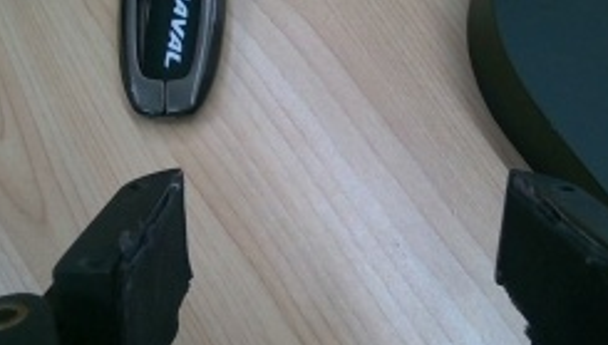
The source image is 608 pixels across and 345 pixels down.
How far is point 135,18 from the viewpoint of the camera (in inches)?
8.07

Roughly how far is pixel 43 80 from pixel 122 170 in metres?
0.051

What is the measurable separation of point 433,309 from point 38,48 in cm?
18.6

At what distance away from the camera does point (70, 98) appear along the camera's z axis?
0.213 metres

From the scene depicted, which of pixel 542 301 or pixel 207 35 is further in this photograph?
pixel 207 35

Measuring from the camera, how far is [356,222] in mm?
202

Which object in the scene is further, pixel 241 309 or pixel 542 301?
pixel 241 309

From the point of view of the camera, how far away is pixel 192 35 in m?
0.205

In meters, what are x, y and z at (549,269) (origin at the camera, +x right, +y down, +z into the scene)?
(0.039, 0.015, 0.085)

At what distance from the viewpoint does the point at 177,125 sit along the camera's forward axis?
0.211 m

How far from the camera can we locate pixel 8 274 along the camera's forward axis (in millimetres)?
194

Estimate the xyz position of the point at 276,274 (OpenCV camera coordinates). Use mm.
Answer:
(-10, 37, 196)

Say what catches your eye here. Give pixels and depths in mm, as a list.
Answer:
- fob (172, 8): 207 mm

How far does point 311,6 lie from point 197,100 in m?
0.066

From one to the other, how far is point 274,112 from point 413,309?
91mm

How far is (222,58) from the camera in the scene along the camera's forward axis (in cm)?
21.9

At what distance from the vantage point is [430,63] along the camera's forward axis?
220 mm

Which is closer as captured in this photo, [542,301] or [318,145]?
[542,301]
